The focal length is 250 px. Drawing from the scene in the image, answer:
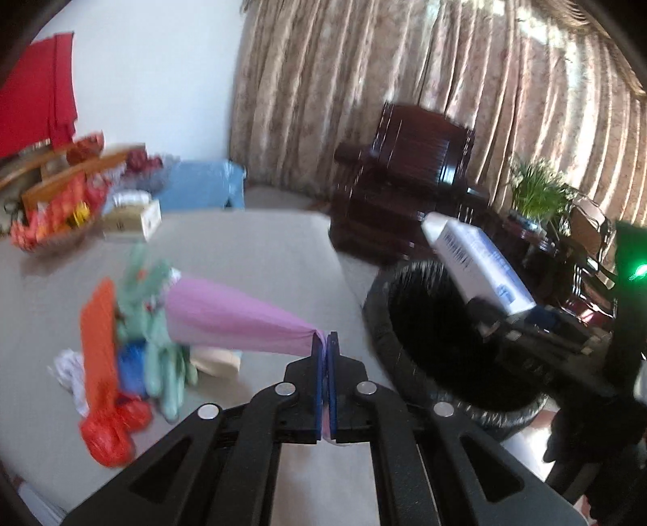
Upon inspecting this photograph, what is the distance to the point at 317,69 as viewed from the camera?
1523mm

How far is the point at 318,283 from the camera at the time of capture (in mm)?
378

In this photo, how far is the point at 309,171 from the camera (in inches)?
80.05

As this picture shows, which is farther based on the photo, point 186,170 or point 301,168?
point 301,168

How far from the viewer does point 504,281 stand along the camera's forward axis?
16.3 centimetres

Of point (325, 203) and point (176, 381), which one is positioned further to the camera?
point (325, 203)

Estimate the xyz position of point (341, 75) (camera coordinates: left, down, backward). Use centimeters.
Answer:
(-14.4, -160.8, -151.4)

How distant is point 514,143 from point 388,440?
212.8 centimetres

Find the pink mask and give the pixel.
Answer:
(227, 320)

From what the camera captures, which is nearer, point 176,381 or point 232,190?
point 176,381

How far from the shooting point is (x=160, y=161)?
22.99 inches

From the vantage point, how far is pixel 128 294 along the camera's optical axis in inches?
7.74

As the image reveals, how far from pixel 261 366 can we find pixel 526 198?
156.7 cm

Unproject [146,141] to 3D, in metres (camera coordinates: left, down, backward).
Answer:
(1.364, -1.035, -1.335)

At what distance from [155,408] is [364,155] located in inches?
51.78

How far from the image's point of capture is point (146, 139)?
4.356 feet

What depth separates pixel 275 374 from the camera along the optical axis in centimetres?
24.4

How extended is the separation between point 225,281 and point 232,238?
12.4cm
